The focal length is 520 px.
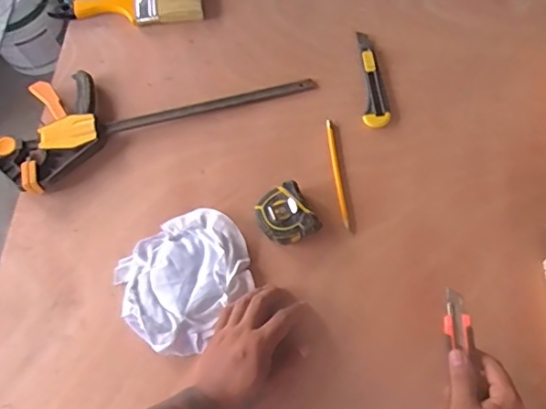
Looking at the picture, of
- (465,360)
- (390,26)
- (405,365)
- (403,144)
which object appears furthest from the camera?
(390,26)

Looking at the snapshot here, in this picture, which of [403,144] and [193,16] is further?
[193,16]

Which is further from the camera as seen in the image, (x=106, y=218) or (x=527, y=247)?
(x=106, y=218)

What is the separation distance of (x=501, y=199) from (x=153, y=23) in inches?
23.24

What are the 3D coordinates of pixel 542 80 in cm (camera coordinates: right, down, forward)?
(39.6, -18.1, 74.0)

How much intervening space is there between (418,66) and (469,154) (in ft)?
0.53

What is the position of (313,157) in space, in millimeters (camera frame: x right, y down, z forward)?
(57, -65, 728)

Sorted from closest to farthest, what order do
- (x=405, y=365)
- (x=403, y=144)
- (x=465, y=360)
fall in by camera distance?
(x=465, y=360)
(x=405, y=365)
(x=403, y=144)

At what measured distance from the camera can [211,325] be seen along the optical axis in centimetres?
65.0

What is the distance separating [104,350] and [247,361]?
19.5 cm

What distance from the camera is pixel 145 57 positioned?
81.3 cm

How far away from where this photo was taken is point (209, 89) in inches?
30.76

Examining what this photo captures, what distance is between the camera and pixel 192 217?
695mm

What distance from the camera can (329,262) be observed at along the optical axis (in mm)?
671

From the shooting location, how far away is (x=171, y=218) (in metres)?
0.71

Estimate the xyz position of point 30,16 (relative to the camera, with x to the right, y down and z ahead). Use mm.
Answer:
(-799, -624, 1761)

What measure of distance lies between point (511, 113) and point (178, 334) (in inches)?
21.43

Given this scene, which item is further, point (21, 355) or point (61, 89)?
point (61, 89)

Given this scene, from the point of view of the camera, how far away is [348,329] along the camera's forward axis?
2.095ft

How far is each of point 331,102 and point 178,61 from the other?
24.5 centimetres

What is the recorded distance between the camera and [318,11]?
2.715 feet

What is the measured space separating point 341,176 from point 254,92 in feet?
0.61

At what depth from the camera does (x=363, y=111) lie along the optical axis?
2.442ft
